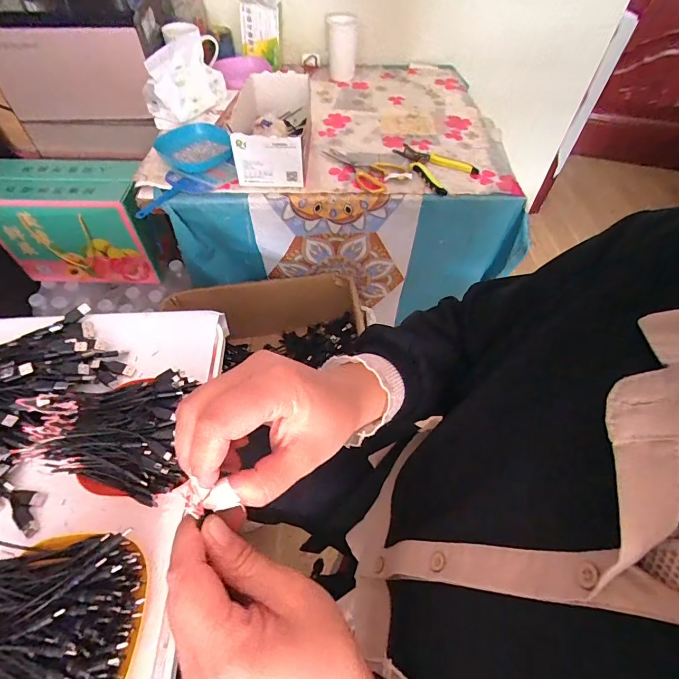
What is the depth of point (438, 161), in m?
0.762
